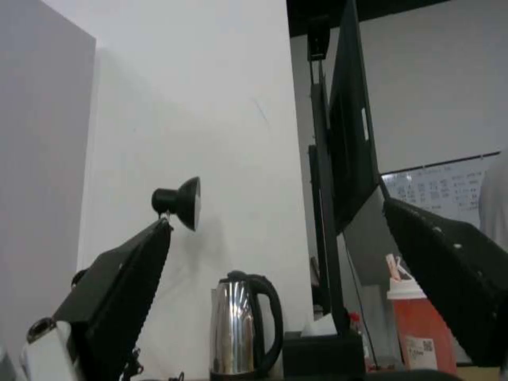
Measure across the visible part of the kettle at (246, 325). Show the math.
True span ≈ 19.6 cm
Endpoints: (211, 325), (283, 326)
Apparent span = √((283 − 211)² + (326 − 325)²) = 72 px
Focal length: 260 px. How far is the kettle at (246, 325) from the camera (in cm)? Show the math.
Depth = focal length × true span / apparent span = 260 × 19.6 / 72 = 70.8 cm
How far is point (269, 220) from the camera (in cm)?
80.6
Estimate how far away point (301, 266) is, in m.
0.77
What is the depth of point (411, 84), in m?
2.65
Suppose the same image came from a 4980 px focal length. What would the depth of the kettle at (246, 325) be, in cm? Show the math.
Depth = focal length × true span / apparent span = 4980 × 19.6 / 72 = 1355.7 cm
